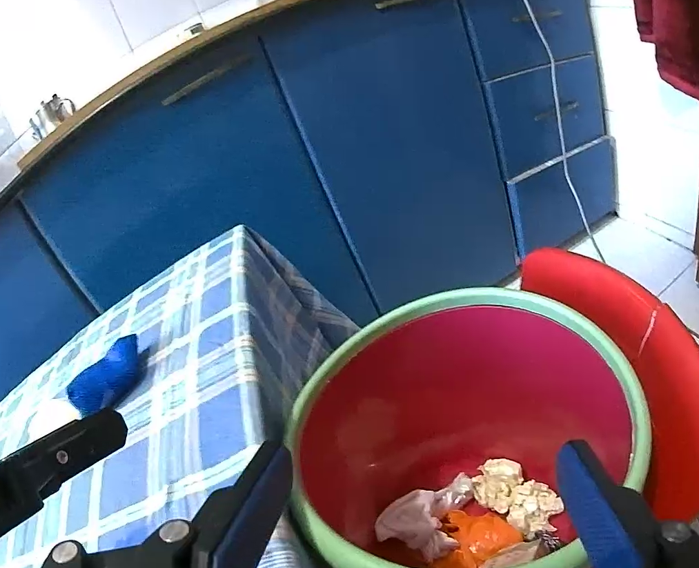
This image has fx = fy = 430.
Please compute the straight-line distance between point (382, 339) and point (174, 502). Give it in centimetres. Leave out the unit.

20.9

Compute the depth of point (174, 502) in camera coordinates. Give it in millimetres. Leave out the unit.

210

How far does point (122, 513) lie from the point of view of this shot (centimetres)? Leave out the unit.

21.9

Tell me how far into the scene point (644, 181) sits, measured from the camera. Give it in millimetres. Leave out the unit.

921

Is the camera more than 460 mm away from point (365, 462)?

no

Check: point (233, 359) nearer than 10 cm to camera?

no

